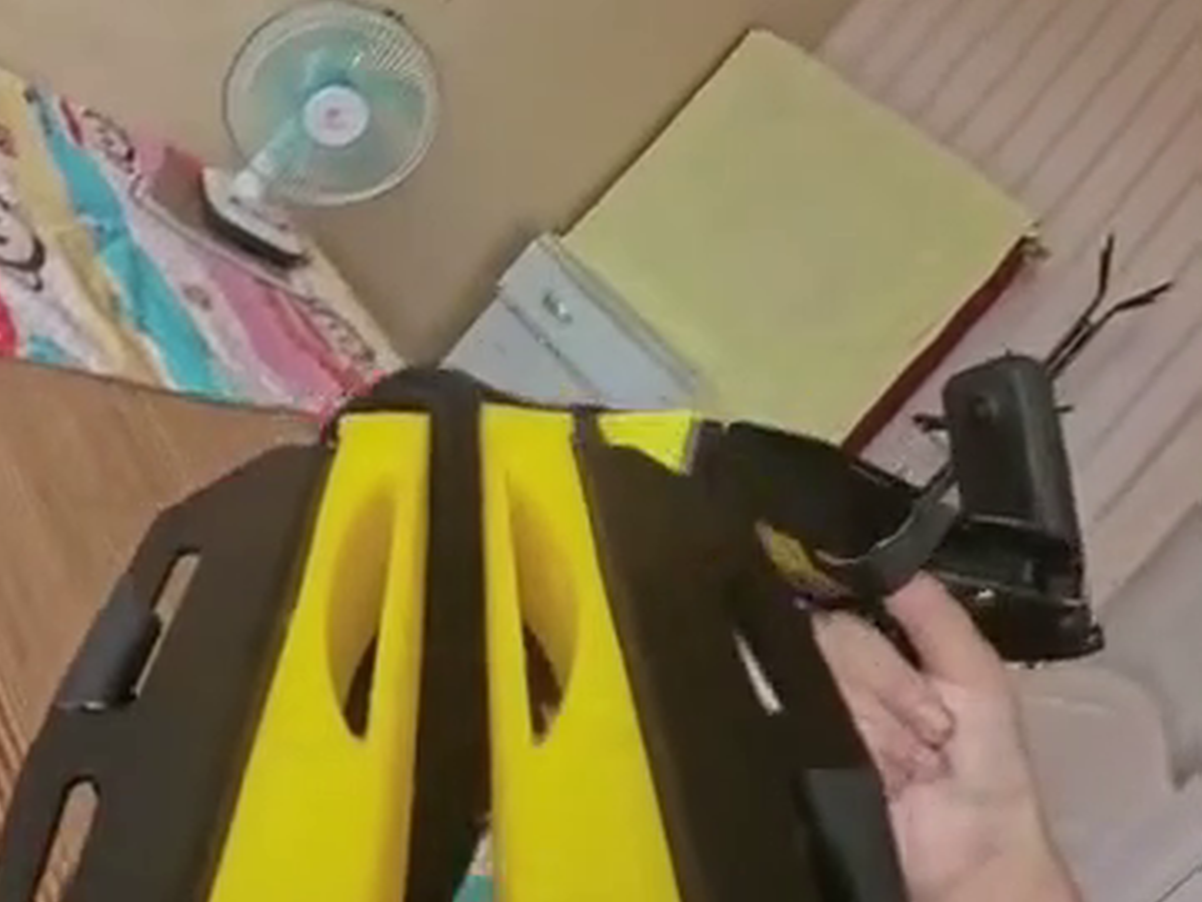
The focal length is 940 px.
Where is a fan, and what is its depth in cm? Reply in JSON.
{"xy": [337, 101], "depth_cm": 168.4}
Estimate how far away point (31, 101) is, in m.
1.539
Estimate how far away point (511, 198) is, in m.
2.712
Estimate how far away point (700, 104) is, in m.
2.780
